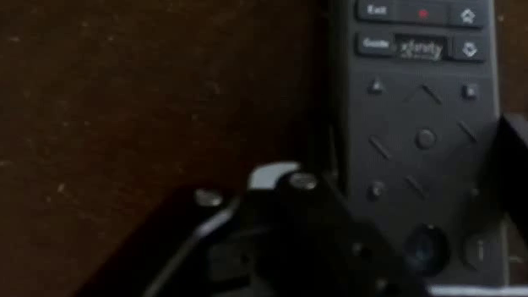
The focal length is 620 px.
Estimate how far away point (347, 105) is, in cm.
15.5
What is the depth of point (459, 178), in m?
0.15
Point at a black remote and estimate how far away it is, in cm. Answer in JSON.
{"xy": [416, 110], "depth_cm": 15.7}
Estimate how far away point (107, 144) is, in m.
0.16
